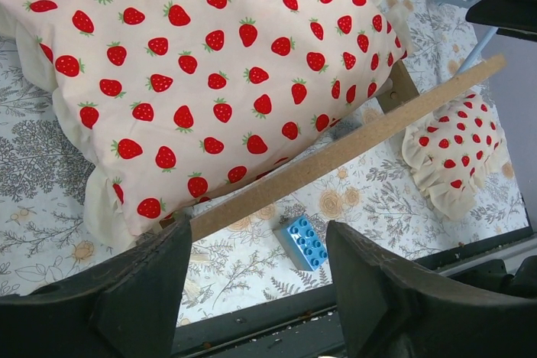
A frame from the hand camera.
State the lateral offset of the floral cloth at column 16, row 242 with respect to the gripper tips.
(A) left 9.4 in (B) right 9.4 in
A
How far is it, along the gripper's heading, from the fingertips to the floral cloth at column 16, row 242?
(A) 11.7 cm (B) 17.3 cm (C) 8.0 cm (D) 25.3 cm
C
